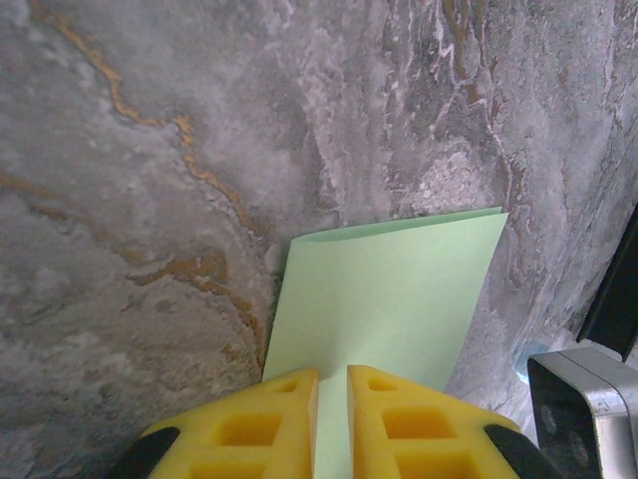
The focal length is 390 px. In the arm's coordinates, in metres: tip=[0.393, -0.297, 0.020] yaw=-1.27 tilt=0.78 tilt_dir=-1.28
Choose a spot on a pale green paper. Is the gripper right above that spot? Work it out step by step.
Pale green paper: at (382, 294)
Spot straight below the gripper: (321, 381)
Gap right in the image ≈ 0.021 m
Gap up in the image ≈ 0.017 m
Image right, in the arm's axes = (cos(yaw), sin(yaw)) = (cos(-1.27), sin(-1.27)) = (0.296, -0.955)
Image up, in the arm's axes = (-sin(yaw), cos(yaw)) = (0.955, 0.296)
Move = gap right * image right + gap up * image up = 0.021 * (0.296, -0.955) + 0.017 * (0.955, 0.296) = (0.022, -0.015) m
Target = tip + move = (0.393, -0.297) + (0.022, -0.015) = (0.415, -0.312) m
Distance to move = sqrt(0.022^2 + (-0.015)^2) = 0.027 m
Lined up (within 0.02 m)? 0.027 >= 0.02, so no
